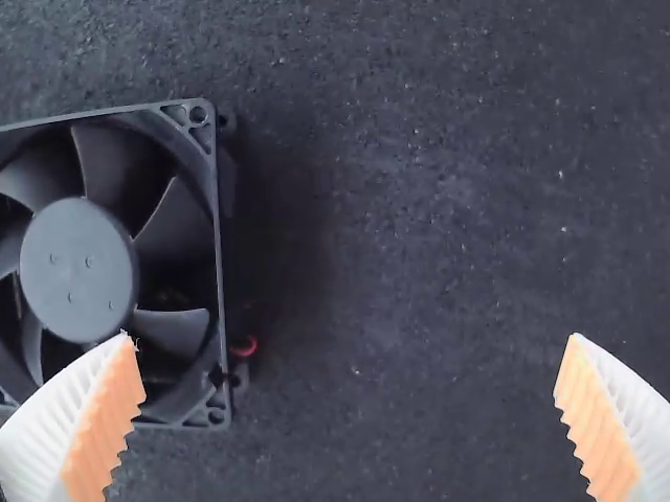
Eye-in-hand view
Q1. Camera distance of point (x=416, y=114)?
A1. Its depth is about 17.2 centimetres.

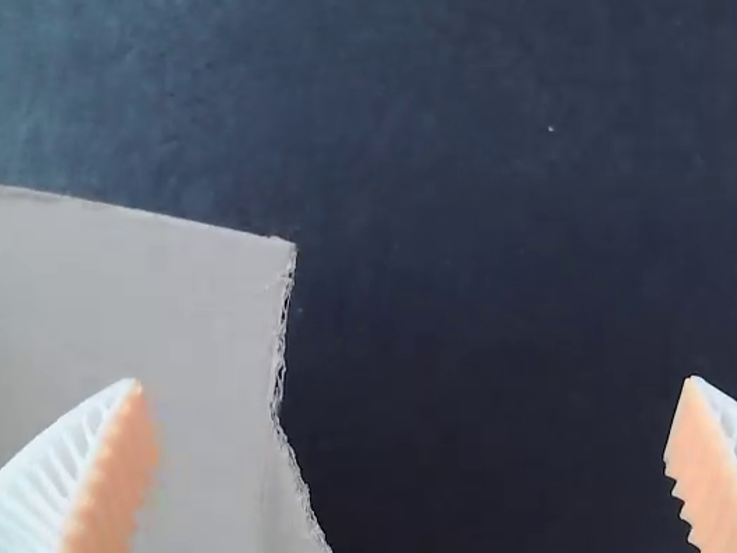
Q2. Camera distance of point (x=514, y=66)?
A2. Its depth is about 30.5 centimetres.

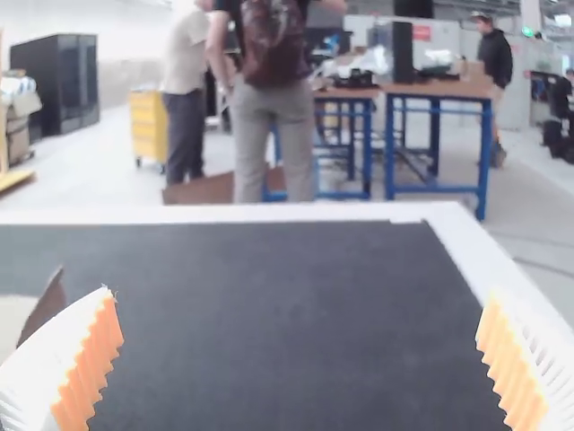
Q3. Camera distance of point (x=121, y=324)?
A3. Its depth is about 61.9 centimetres.

